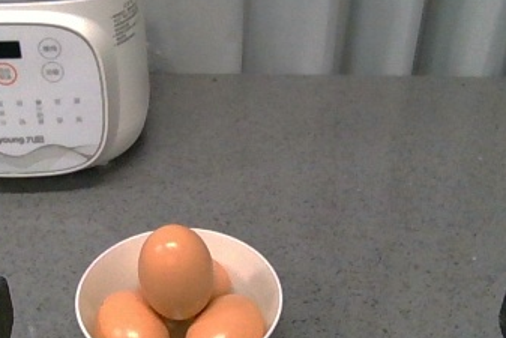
How wide must the gripper open to fit around the top egg at [176, 275]? Answer in millimeters. Number only.

41

